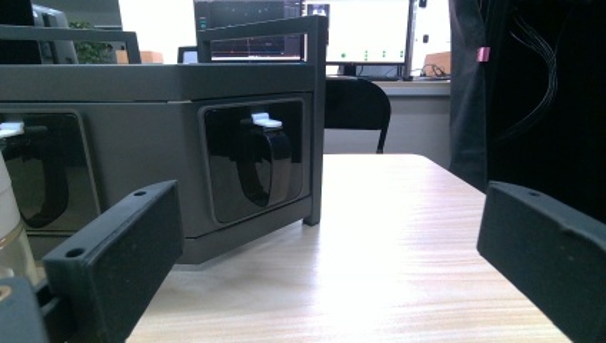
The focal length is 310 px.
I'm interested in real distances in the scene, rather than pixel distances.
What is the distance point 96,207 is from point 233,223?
0.072 m

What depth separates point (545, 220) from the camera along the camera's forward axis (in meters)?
0.073

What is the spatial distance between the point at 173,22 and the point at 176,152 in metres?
4.050

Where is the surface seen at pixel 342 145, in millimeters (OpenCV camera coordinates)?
(168, -111, 1310)

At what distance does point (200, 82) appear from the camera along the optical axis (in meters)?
0.149

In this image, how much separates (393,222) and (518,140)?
124.8 cm

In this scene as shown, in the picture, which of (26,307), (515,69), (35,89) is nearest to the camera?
(26,307)

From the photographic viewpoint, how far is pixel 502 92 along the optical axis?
1.236 m

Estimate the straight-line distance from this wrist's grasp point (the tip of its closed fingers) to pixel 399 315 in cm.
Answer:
8.1

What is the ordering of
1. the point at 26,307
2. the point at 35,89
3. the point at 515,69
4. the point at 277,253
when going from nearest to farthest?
the point at 26,307 → the point at 35,89 → the point at 277,253 → the point at 515,69

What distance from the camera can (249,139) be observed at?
0.552 feet

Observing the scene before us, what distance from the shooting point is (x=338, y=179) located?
1.119ft

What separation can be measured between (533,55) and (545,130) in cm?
28.9

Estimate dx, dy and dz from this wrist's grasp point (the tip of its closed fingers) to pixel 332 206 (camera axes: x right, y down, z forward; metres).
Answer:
(0.017, 0.024, 0.161)

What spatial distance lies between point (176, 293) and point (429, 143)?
162.3 centimetres

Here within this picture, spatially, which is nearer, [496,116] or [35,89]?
[35,89]

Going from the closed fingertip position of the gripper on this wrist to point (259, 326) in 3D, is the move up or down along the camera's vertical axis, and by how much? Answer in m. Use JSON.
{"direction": "down", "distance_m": 0.064}

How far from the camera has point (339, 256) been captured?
197 millimetres

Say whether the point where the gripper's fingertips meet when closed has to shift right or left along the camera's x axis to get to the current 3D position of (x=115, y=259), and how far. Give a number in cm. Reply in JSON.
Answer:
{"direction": "left", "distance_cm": 4.7}

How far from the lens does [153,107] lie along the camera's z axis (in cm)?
14.7

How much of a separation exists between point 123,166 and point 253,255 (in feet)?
0.300

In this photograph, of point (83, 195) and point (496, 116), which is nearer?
point (83, 195)

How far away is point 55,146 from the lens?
153 mm

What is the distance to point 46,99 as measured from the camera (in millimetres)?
149

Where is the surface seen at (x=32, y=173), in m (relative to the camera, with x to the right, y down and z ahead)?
(-0.136, 0.001, 0.156)

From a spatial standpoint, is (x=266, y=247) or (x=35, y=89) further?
(x=266, y=247)

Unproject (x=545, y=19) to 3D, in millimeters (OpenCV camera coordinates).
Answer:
(889, -558, 1131)
